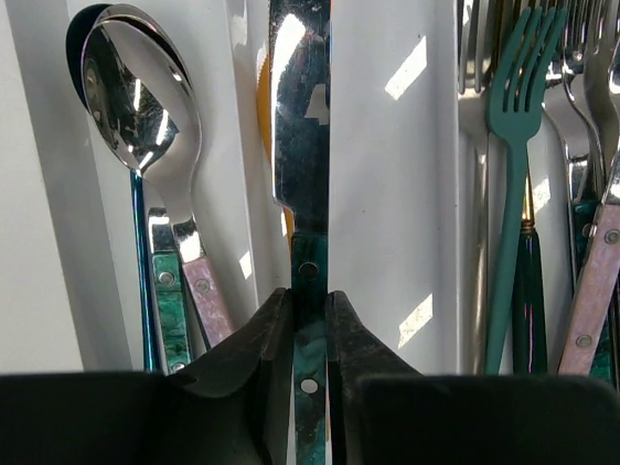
(1) What's the range from the camera to pixel (192, 292)? In inches, please. Format: JSON
Solution: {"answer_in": 7.4}
(2) Tell me the distance from the viewpoint to pixel (523, 359). In inches, please. Format: JSON
Solution: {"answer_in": 7.4}
(3) What is the distance between the camera and pixel (226, 92)? In inches, please. Format: JSON
Solution: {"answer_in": 7.4}
(4) How far away from the viewer does pixel (192, 279) sit? In inches, please. Format: JSON
Solution: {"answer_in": 7.4}
(5) Estimate, in the real 3D scene, the distance from pixel (587, 354) to pixel (72, 100). In inches, please. Format: JSON
Solution: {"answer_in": 9.5}
